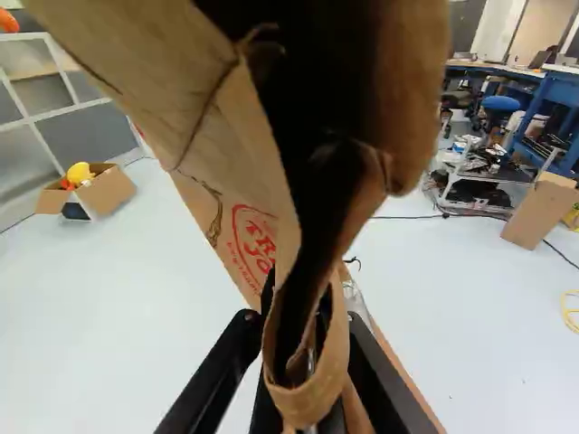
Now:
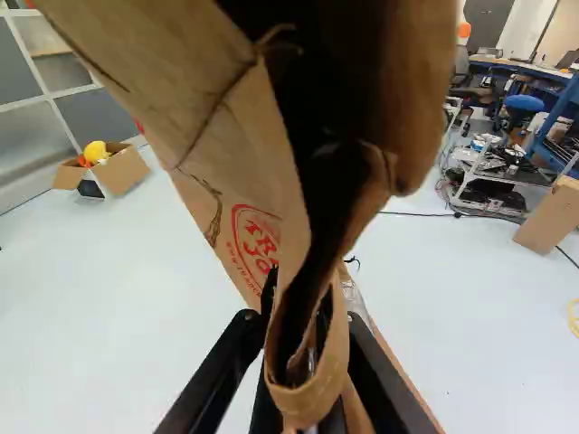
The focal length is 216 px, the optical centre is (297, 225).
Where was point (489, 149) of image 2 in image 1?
[471, 150]
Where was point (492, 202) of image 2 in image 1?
[478, 201]
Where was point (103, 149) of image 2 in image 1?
[87, 170]
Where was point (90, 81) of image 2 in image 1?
[72, 102]
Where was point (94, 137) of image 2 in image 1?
[77, 159]
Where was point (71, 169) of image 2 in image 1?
[54, 192]
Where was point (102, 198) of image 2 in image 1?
[88, 220]
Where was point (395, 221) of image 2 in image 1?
[387, 224]
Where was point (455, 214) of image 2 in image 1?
[443, 215]
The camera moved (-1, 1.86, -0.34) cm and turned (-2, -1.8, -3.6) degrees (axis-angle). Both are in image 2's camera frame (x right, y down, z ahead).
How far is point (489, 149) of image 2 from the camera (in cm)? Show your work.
In image 1: (471, 150)
Lens distortion: small
With the camera's turn undone = (471, 150) rotated by (2, 1.8, 3.6) degrees = (490, 151)
Shift in y = 151 - 149 = 2 px, too small to triangulate
Depth by eye ≈ 169.9 cm
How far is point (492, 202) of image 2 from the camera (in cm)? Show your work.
In image 1: (478, 201)
Lens distortion: small
With the camera's turn undone = (478, 201) rotated by (2, 1.8, 3.6) degrees = (492, 205)
Shift in y = 205 - 202 = 3 px, too small to triangulate
Depth by eye ≈ 157.8 cm
